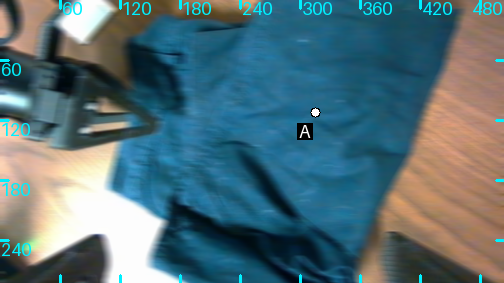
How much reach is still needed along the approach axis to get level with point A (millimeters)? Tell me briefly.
The approach depth from the fingertips to point A is about 193 millimetres.
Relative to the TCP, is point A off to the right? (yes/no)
Yes
